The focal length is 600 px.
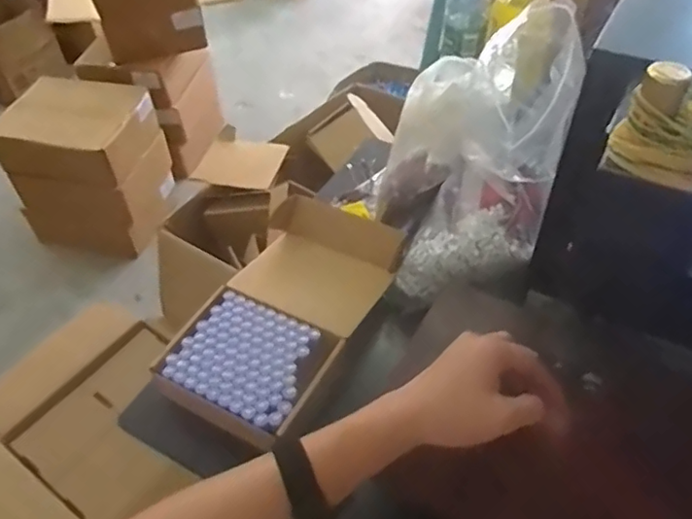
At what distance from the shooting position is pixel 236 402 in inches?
23.45

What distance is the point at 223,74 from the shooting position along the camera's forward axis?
2.498 metres

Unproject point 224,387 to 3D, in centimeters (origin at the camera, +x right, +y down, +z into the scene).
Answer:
(-12.5, 13.1, 61.0)

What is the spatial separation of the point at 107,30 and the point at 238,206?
2.585 feet

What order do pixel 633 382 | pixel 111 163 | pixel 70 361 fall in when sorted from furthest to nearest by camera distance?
1. pixel 111 163
2. pixel 70 361
3. pixel 633 382

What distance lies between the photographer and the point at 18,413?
112.5 cm

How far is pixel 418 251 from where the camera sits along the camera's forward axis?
0.687 metres

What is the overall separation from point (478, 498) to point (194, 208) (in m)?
0.915

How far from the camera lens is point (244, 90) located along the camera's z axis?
2.481 metres

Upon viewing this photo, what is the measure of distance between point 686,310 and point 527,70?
0.926ft

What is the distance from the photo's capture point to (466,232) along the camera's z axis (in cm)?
63.2

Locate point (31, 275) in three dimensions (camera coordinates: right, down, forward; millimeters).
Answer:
(-869, 44, 1650)

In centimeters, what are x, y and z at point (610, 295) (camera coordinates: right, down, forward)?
(25.4, 3.5, 57.3)

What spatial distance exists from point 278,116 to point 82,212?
0.770m

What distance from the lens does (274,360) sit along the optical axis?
0.629m

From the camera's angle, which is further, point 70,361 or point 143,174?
point 143,174

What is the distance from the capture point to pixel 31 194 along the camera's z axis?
1663 mm

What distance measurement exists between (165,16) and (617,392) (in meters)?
1.571

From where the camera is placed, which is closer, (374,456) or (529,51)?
(374,456)

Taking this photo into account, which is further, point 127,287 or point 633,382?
point 127,287

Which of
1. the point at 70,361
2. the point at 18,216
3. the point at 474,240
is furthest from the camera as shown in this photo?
the point at 18,216

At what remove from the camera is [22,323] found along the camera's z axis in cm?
157.6
